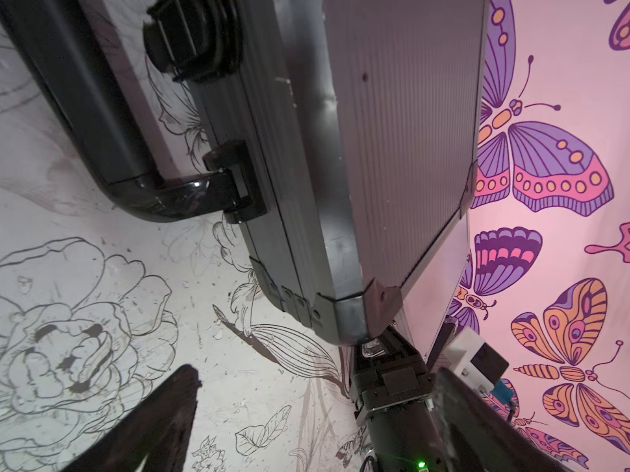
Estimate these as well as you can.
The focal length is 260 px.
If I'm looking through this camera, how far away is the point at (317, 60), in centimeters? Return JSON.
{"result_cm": 9.0}
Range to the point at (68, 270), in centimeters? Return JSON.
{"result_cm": 12.7}
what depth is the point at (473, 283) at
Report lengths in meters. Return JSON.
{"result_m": 0.515}
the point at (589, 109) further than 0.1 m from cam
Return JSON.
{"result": true}
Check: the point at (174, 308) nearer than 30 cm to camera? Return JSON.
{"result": true}
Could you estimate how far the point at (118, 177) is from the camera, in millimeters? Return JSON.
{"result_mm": 119}
